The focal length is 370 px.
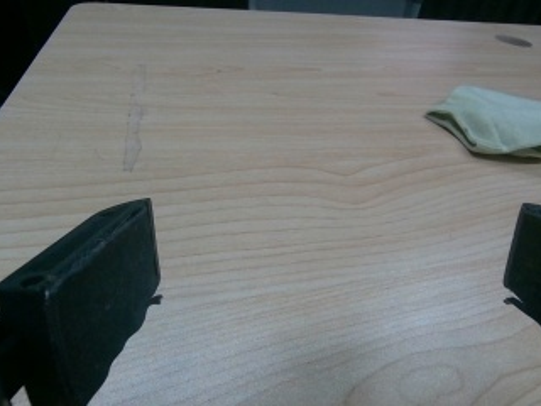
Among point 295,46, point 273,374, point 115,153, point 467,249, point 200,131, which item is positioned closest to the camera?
point 273,374

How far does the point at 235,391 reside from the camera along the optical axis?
120 mm

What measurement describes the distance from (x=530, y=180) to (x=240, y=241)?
19.1 cm

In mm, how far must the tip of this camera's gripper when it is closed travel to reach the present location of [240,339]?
55

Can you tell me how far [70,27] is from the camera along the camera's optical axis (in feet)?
1.259

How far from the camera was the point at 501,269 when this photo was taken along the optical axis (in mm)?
165

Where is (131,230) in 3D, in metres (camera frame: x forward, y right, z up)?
(0.077, -0.028, -0.006)

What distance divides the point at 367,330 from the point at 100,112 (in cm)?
21.9

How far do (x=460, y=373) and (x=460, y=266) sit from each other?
0.054m

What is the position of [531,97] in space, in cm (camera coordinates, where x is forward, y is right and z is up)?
(33.2, 25.1, 10.2)

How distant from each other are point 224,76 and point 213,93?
0.035 m

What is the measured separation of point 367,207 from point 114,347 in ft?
0.490

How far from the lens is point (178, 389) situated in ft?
0.393

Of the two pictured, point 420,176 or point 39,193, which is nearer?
point 39,193

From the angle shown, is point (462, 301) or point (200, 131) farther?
point (200, 131)

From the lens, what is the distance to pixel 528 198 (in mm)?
208

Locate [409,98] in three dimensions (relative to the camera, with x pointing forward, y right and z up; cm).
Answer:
(30.7, 12.0, 8.9)

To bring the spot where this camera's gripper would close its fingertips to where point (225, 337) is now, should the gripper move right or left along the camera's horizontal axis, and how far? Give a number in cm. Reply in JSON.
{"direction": "left", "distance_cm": 3.4}

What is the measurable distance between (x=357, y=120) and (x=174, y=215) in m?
0.157

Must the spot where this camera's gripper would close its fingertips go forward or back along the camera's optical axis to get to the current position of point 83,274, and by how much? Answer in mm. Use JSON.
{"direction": "back", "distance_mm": 49}

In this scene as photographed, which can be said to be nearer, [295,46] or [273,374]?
[273,374]

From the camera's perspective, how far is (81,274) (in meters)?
0.064

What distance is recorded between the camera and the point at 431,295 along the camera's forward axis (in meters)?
0.152

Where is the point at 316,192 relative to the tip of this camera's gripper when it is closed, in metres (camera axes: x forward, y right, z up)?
(0.088, 0.008, 0.014)

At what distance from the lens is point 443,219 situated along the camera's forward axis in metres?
0.190

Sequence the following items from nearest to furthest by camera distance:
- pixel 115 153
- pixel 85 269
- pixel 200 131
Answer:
pixel 85 269 < pixel 115 153 < pixel 200 131

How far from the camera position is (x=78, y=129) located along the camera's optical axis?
235mm
